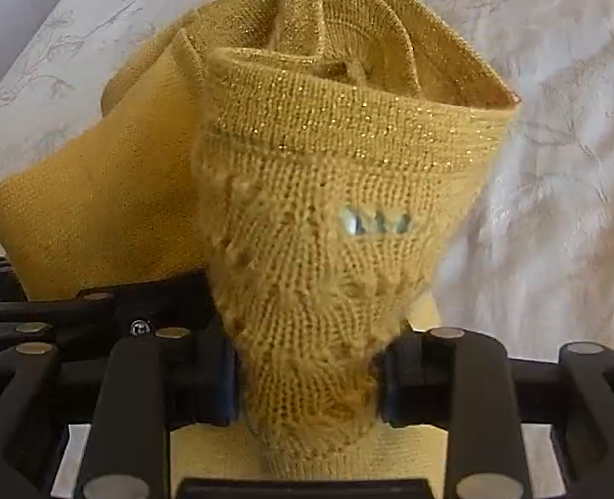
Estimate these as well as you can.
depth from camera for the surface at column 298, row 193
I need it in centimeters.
9.2
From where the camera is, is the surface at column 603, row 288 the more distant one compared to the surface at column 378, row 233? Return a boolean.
true
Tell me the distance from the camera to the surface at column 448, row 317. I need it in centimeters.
35.0
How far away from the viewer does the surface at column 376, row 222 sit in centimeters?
9.4
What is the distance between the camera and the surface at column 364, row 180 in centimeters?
9.1
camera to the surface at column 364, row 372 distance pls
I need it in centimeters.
10.7
